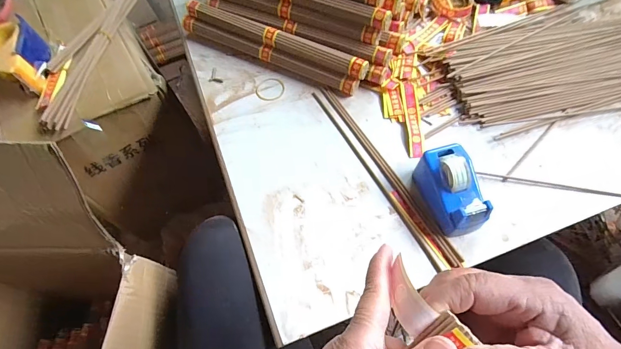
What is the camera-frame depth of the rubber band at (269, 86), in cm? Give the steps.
Edge pixels: (254, 89), (285, 89)
True span across the line of sight ≈ 4.9 cm
Span in pixels = 285 - 254 = 31 px
Focal length ≈ 340 px
Distance = focal length * true span / span in pixels = 340 * 4.9 / 31 = 53.7 cm
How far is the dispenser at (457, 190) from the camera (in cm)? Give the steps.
Edge pixels: (429, 150), (471, 232)
True span across the line of sight ≈ 11.1 cm
Span in pixels = sqrt((471 - 429)^2 + (232 - 150)^2) = 92 px
Distance = focal length * true span / span in pixels = 340 * 11.1 / 92 = 41.0 cm
